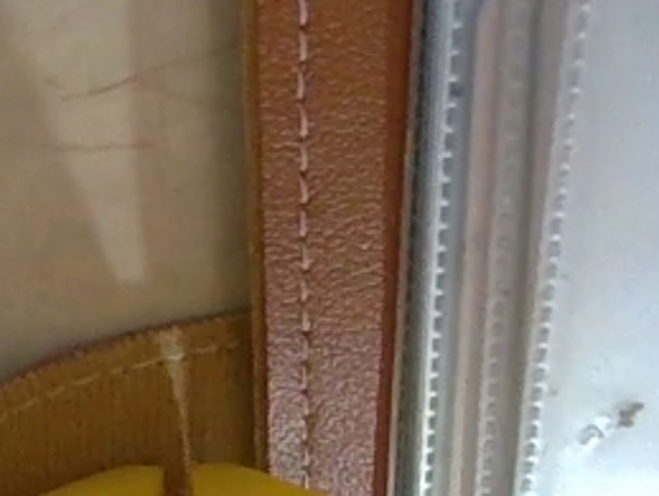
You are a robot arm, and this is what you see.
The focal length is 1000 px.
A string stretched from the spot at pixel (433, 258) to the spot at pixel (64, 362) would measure 3.2 centimeters.
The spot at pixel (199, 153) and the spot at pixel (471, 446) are 4.1 centimeters apart.
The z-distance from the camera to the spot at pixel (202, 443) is 9.1 centimeters.
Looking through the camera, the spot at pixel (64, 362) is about 8.3 centimeters away.
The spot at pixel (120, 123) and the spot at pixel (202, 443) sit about 3.2 centimeters from each other.
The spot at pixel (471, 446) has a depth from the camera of 10.0 centimeters.
